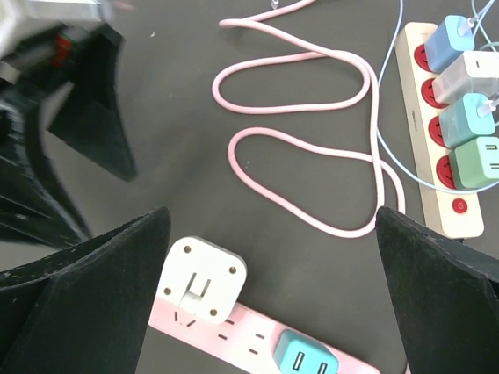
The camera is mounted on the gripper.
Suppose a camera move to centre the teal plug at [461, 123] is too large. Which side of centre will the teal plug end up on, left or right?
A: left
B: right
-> A: left
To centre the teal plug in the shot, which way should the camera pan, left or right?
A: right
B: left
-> A: right
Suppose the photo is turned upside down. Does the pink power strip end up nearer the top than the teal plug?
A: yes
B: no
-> A: yes
